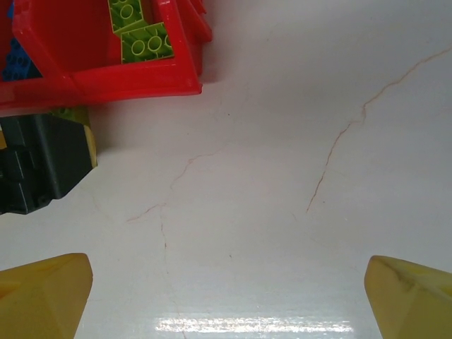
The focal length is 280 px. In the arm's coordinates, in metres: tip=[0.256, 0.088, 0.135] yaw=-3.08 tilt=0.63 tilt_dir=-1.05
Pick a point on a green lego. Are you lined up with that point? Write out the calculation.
Green lego: pixel (129, 14)
Spot straight below the gripper: (276, 227)
Gap right in the image ≈ -0.125 m
Gap up in the image ≈ 0.183 m
Image right, in the arm's axes = (cos(yaw), sin(yaw)) = (cos(-3.08), sin(-3.08)) = (-0.998, -0.062)
Image up, in the arm's axes = (-sin(yaw), cos(yaw)) = (0.062, -0.998)
Move = gap right · image right + gap up · image up = -0.125 · (-0.998, -0.062) + 0.183 · (0.062, -0.998) = (0.136, -0.175) m
New position = tip + move = (0.256, 0.088) + (0.136, -0.175) = (0.392, -0.087) m
Distance to move = √(0.136² + (-0.175)²) = 0.222 m
Lined up (within 0.02 m)? 0.222 ≥ 0.02, so no
